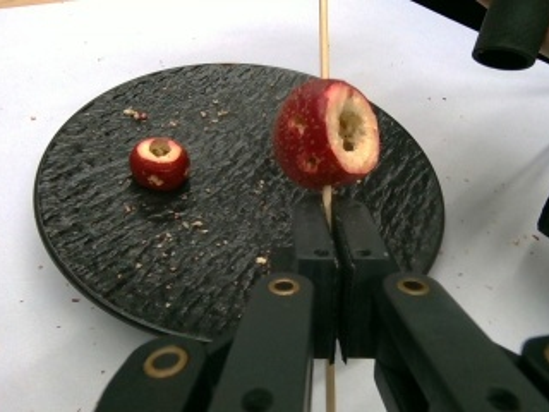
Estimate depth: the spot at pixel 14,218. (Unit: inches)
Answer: That's 7.4 in.
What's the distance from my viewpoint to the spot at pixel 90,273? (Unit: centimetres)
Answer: The spot at pixel 90,273 sits about 14.8 cm away.
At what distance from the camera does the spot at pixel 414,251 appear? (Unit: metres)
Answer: Roughly 0.176 m.
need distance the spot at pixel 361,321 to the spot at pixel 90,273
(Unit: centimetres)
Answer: 11.6 cm
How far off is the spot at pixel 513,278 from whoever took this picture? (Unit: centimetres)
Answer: Estimated at 19.5 cm.
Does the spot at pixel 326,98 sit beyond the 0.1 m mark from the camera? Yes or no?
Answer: no
